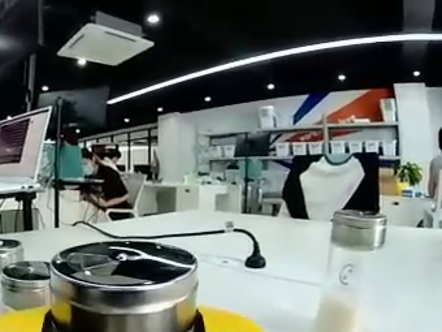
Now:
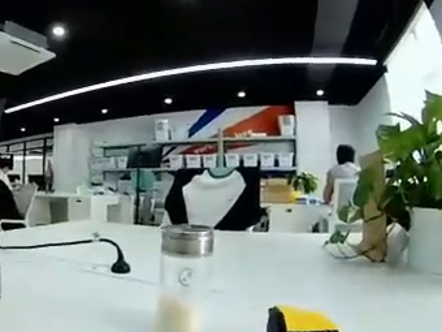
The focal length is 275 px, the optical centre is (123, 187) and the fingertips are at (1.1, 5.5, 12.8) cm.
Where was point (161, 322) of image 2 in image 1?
[320, 327]
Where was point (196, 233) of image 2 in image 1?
[372, 221]
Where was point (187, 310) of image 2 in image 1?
[351, 314]
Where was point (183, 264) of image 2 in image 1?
[349, 259]
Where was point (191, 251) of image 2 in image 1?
[365, 243]
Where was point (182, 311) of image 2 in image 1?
[346, 315]
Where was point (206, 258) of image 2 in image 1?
[376, 251]
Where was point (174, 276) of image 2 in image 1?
[337, 273]
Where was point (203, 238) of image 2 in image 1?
[378, 227]
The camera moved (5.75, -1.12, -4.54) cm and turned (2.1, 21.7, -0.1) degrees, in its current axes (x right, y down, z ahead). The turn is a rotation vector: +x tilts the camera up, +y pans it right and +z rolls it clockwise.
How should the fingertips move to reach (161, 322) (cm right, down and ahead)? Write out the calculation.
In image 1: (320, 327)
Lens distortion: too large to triangulate
Depth by eye ~ 26.4 cm
Right of the camera ~ 4.0 cm
Down from the camera ~ 14.2 cm
Offset = (right, down, depth) - fingertips = (4.0, 14.2, 26.4) - (1.1, 5.5, 12.8) = (2.9, 8.7, 13.6) cm
Between the fingers? no
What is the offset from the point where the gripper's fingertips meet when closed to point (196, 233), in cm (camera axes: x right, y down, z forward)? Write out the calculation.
In image 1: (372, 221)
Lens distortion: too large to triangulate
Depth by eye ~ 24.8 cm
Right of the camera ~ 6.8 cm
Down from the camera ~ 4.3 cm
Offset = (right, down, depth) - fingertips = (6.8, 4.3, 24.8) - (1.1, 5.5, 12.8) = (5.7, -1.2, 12.0) cm
Between the fingers? no
